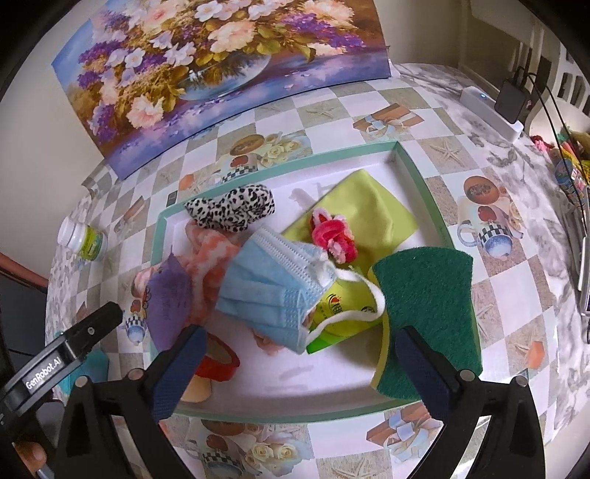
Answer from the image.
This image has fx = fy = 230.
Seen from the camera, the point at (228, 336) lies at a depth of 19.8 cm.
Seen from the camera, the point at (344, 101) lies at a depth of 27.3 cm.
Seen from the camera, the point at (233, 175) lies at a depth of 26.9 cm.
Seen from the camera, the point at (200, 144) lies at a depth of 31.9 cm.
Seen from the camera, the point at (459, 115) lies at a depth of 22.5 cm.
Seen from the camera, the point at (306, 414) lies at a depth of 15.8 cm.
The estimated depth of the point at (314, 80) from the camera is 28.9 cm.
